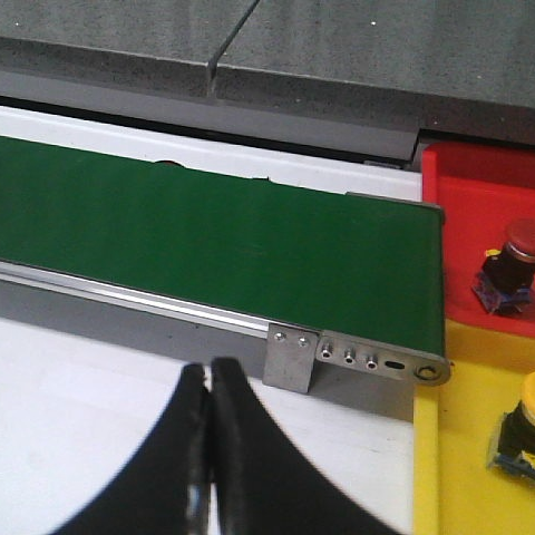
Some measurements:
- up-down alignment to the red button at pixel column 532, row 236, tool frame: Down: 5.8 cm
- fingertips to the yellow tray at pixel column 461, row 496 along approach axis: 17.1 cm
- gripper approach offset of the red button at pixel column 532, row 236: 28.5 cm
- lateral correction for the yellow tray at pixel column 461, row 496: Right
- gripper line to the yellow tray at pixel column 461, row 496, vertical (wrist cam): Down: 18.9 cm
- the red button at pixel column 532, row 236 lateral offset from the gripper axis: Right: 23.2 cm
